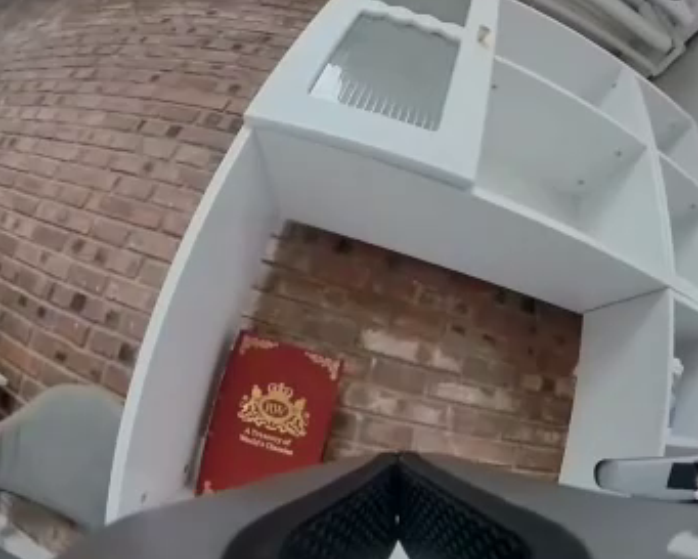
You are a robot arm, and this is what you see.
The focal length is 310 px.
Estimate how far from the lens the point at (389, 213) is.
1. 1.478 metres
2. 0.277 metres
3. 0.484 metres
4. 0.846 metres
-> 3
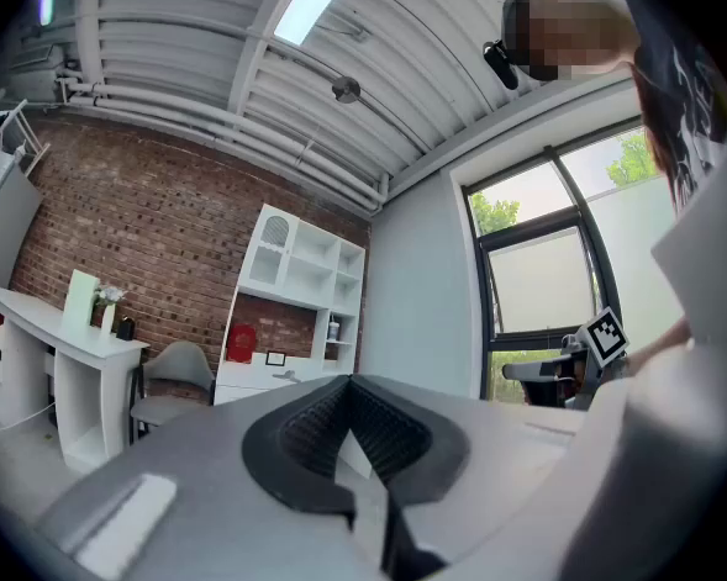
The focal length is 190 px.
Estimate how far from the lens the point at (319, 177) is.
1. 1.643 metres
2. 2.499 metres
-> 1
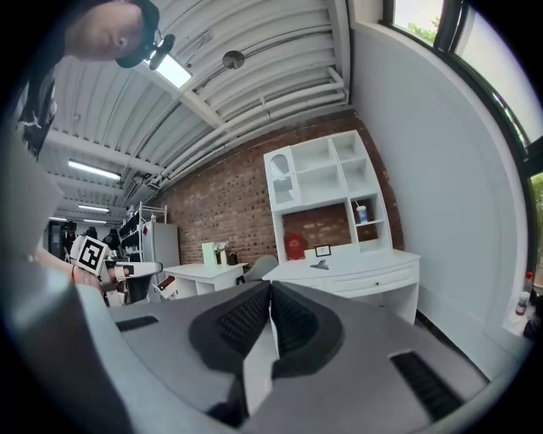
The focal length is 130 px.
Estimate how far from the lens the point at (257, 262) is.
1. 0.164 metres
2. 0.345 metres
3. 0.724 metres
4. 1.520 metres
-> 4
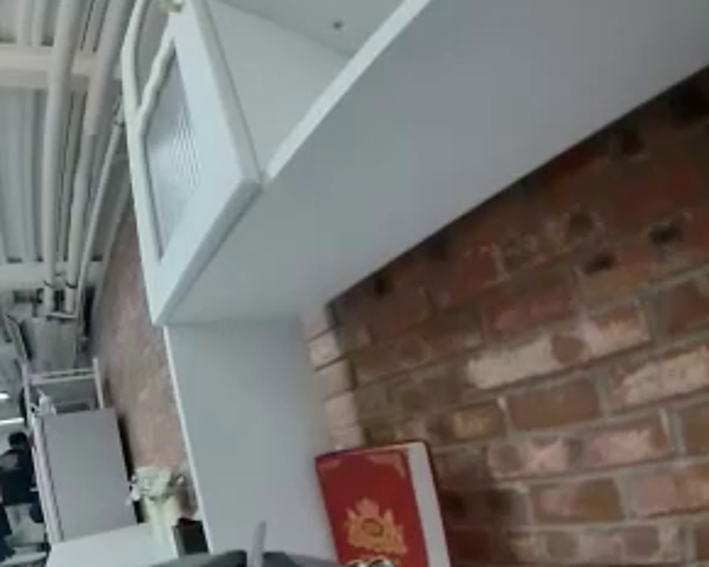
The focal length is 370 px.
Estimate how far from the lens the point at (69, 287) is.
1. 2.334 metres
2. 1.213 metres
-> 1
